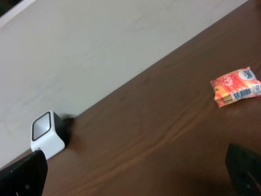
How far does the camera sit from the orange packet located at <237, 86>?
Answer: approx. 29.0 cm
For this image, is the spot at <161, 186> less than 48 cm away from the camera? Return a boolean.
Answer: true
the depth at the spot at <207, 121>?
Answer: approx. 30.9 cm
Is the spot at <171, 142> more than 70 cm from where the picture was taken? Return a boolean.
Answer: false
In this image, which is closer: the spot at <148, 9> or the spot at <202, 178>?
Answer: the spot at <202, 178>
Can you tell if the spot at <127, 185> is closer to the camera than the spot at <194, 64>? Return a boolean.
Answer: true
